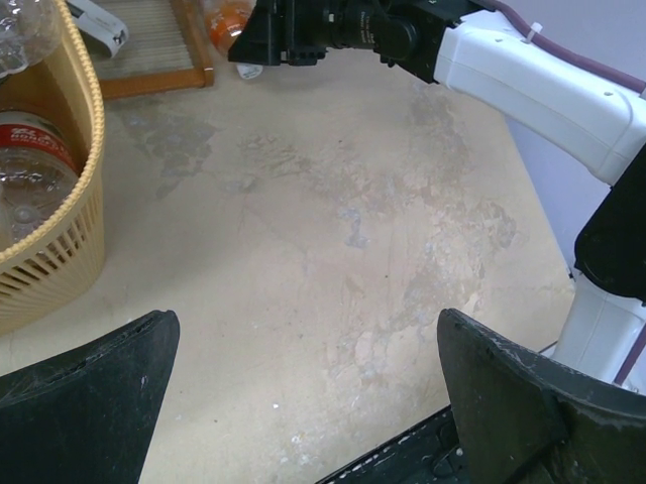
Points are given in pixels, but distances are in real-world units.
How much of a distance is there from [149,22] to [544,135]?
47.4 cm

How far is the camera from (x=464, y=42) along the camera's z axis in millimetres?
348

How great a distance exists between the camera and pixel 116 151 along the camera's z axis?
491mm

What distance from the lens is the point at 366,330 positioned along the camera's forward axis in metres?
0.553

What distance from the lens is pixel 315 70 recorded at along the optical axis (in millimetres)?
615

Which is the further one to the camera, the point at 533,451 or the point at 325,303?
the point at 325,303

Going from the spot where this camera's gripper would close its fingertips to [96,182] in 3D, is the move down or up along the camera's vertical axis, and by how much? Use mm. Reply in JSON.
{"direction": "up", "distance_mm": 55}

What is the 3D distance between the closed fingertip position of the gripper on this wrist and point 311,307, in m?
0.389

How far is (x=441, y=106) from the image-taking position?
0.689m

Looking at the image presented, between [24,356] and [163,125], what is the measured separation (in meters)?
0.285

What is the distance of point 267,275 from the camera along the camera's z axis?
0.522 meters

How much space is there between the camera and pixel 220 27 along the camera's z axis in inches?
20.09

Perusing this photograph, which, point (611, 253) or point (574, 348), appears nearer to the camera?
point (611, 253)

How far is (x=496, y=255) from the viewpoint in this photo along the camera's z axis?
660 millimetres

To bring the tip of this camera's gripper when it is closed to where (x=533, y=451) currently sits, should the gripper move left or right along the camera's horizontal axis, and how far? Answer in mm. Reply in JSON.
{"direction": "right", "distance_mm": 45}

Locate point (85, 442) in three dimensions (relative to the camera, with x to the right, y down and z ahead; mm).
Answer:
(-50, 42, 91)

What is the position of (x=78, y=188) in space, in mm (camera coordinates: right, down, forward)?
(-106, -23, 189)

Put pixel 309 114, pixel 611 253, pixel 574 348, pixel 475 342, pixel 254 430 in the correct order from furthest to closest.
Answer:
pixel 309 114 > pixel 254 430 > pixel 574 348 > pixel 611 253 > pixel 475 342

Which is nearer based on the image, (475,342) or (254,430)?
(475,342)

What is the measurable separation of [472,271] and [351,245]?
19.7 centimetres

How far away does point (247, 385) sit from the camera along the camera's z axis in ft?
1.589

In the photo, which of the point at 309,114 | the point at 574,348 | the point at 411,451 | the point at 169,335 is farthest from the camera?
the point at 309,114

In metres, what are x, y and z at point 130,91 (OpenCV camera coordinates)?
(-0.216, -0.169, 0.489)

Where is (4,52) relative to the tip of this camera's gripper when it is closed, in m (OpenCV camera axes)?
(-0.136, -0.109, 0.045)

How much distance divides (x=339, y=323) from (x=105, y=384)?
0.453 meters

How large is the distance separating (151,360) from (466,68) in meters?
0.337

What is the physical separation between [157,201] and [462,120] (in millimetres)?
485
